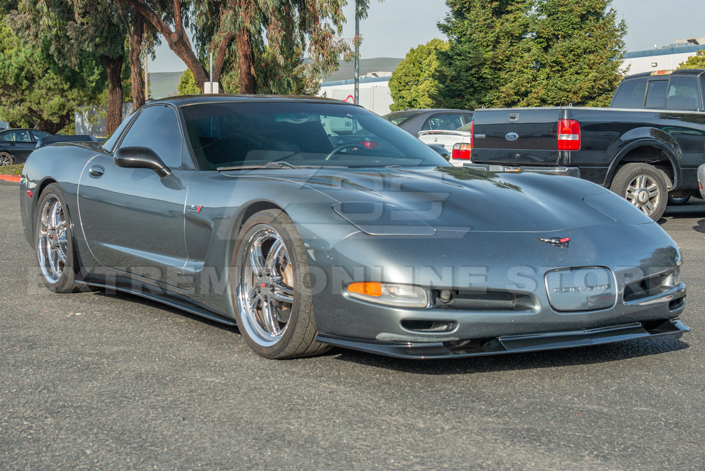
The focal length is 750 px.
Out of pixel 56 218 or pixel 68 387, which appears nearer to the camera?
pixel 68 387

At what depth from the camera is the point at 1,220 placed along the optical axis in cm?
909

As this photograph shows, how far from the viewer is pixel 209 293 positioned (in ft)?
12.3

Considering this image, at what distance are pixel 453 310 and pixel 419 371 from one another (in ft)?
1.39

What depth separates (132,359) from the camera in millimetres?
3488

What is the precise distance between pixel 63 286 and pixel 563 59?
38.2m

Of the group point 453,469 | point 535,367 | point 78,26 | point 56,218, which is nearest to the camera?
point 453,469

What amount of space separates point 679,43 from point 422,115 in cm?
4565

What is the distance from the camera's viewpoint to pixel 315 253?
10.3 ft

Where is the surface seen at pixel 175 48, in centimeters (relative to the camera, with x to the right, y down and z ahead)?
(-491, -521, 2073)

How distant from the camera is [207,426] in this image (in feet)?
8.63

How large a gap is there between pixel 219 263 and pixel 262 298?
333 millimetres

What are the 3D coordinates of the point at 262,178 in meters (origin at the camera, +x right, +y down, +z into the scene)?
(-0.44, -0.28, 3.64)

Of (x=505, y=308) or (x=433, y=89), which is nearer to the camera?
(x=505, y=308)

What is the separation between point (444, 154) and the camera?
5.05 m

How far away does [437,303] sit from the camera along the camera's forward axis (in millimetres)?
2980

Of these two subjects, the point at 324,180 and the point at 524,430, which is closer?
the point at 524,430

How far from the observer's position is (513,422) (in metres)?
2.67

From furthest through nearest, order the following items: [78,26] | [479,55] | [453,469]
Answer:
[479,55] → [78,26] → [453,469]

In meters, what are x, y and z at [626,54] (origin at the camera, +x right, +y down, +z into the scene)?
(16.05, -10.59, 43.62)

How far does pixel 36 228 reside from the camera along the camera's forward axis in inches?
213

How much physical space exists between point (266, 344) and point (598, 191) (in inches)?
76.0

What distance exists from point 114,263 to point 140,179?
22.8 inches
